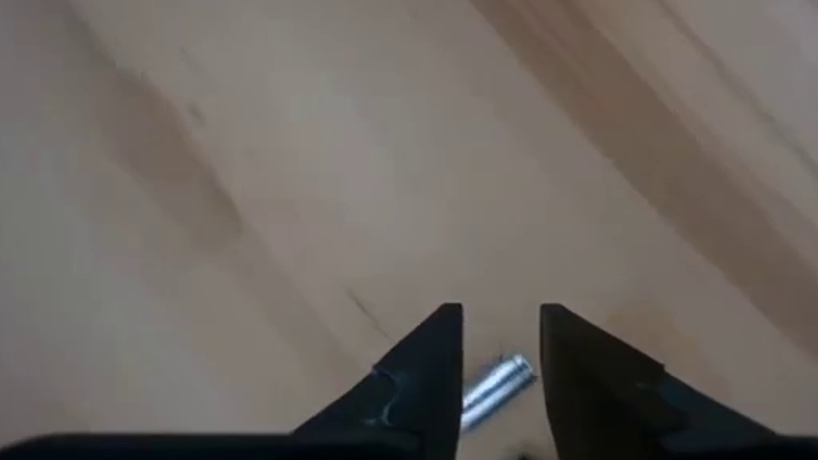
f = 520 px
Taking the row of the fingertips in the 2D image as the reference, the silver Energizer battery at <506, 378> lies below it.
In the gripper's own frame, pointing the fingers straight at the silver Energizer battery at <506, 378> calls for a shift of 0.008 m right and 0.047 m down.
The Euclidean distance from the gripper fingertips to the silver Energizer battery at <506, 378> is 0.065 m.
